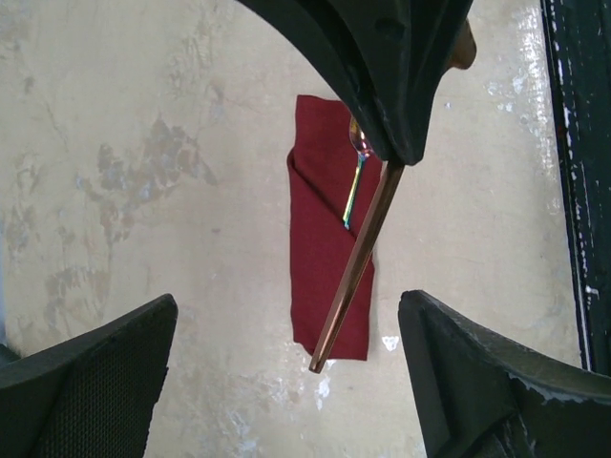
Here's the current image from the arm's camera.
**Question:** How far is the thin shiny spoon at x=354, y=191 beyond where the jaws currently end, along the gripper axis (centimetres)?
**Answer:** 23.7

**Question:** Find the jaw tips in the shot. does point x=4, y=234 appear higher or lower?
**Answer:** higher

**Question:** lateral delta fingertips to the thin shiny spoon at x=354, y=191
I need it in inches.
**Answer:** 1.9 right

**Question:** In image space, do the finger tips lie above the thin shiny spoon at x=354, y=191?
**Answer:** no

